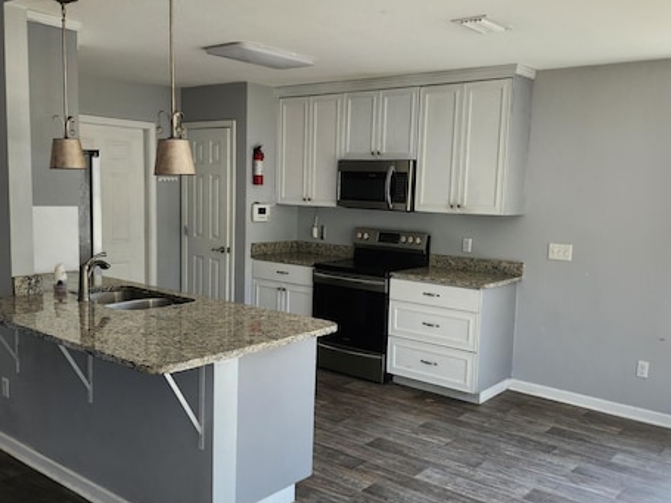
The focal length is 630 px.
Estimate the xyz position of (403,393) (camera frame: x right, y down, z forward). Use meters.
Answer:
(0.51, 1.06, 4.67)

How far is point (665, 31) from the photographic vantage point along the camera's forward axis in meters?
3.30

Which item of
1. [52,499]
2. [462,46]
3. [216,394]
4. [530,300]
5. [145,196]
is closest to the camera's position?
[216,394]

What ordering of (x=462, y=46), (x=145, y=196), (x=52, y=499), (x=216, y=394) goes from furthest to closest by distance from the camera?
(x=145, y=196) > (x=462, y=46) > (x=52, y=499) > (x=216, y=394)

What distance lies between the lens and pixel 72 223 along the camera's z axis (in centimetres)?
353

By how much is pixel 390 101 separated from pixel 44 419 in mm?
3287

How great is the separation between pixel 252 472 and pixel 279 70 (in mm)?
2999

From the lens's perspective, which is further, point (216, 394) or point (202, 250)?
point (202, 250)

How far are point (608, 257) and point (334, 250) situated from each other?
2.38m

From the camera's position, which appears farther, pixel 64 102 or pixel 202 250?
pixel 202 250

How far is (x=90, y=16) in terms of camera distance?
130 inches

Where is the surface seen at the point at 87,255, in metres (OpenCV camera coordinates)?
(-1.44, 0.03, 3.67)

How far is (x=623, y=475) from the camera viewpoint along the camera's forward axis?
338 centimetres

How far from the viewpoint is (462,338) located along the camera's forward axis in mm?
4411

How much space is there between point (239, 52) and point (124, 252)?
7.71ft

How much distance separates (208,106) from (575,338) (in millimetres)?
3636

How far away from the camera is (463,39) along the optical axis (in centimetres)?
358

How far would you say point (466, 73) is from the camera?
452 cm

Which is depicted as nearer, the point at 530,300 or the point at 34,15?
the point at 34,15

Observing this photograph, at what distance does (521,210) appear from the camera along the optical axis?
182 inches

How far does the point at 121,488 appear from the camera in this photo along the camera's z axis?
282 centimetres

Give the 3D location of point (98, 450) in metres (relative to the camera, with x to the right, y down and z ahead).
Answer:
(-1.11, 0.94, 2.93)

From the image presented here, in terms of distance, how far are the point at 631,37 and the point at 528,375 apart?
8.07 feet
